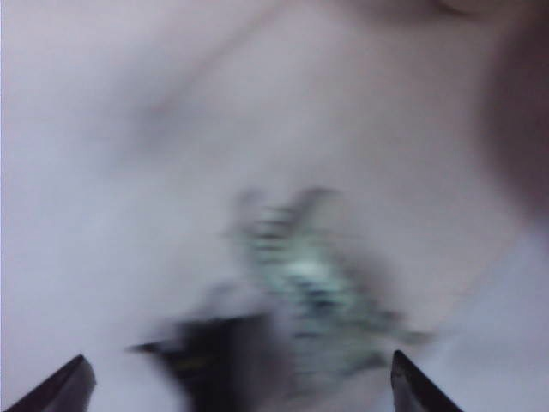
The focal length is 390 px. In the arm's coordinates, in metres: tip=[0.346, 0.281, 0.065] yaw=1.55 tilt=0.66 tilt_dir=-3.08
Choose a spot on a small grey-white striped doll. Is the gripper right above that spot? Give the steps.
Small grey-white striped doll: pixel (313, 287)
Where the gripper would land: (258, 330)
Gap right in the picture ≈ 0.018 m
Gap up in the picture ≈ 0.014 m
Picture right, in the arm's axes = (cos(yaw), sin(yaw)) = (cos(1.55), sin(1.55)) = (0.021, 1.000)
Picture up, in the arm's axes = (-sin(yaw), cos(yaw)) = (-1.000, 0.021)
Move = gap right × picture right + gap up × picture up = 0.018 × (0.021, 1.000) + 0.014 × (-1.000, 0.021) = (-0.014, 0.018) m
Goal = tip + move = (0.346, 0.281) + (-0.014, 0.018) = (0.332, 0.299) m
Distance to move = √((-0.014)² + 0.018²) = 0.023 m
Lined up (within 0.02 m)? 0.023 ≥ 0.02, so no
